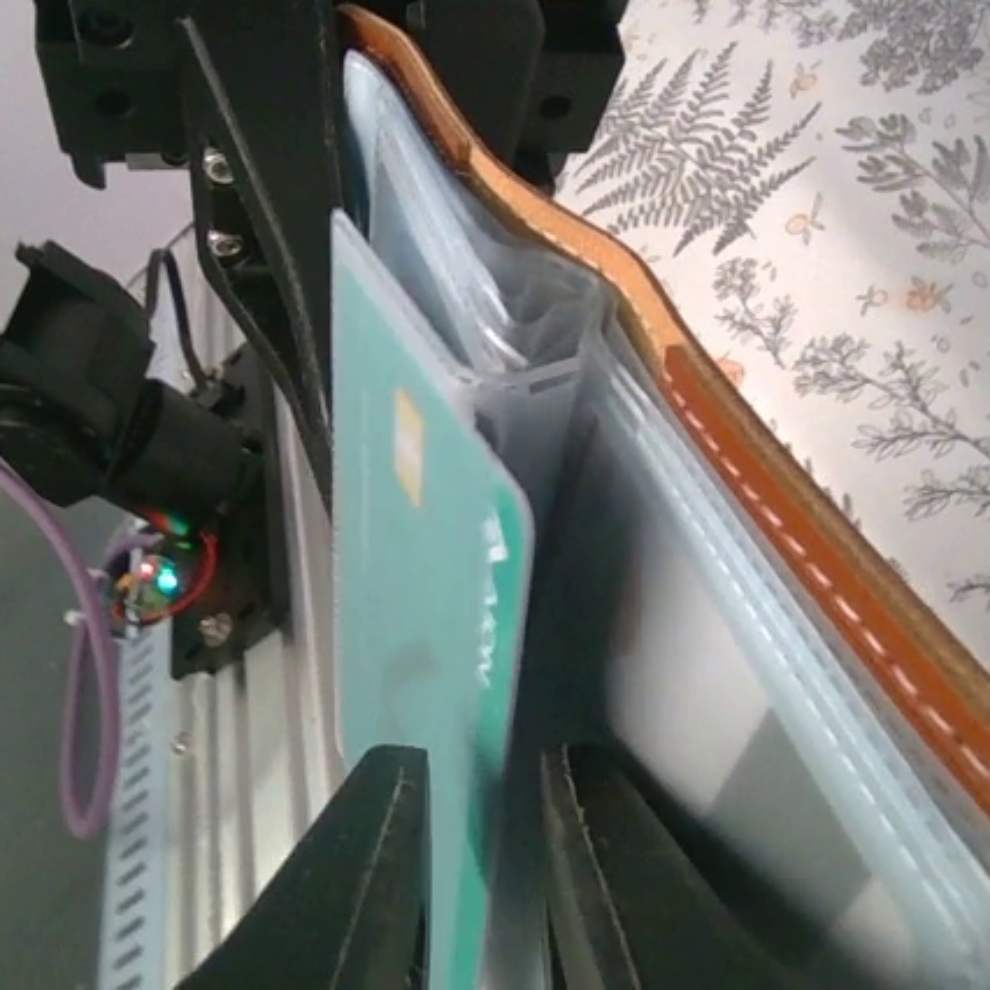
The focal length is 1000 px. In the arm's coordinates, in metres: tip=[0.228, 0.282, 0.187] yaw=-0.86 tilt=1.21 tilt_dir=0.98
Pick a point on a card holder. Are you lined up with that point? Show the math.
Card holder: pixel (791, 549)
Where the gripper would land if lowered straight down: below the image
Error right in the image ≈ 0.038 m
Error up in the image ≈ 0.006 m
Image right, in the arm's axes = (cos(yaw), sin(yaw)) = (cos(-0.86), sin(-0.86)) = (0.652, -0.758)
Image up, in the arm's axes = (-sin(yaw), cos(yaw)) = (0.758, 0.652)
Move = error right × image right + error up × image up = 0.038 × (0.652, -0.758) + 0.006 × (0.758, 0.652) = (0.029, -0.025) m
Goal = tip + move = (0.228, 0.282) + (0.029, -0.025) = (0.257, 0.257) m
Distance to move = √(0.029² + (-0.025)²) = 0.038 m
Lined up (within 0.02 m)? 0.038 ≥ 0.02, so no
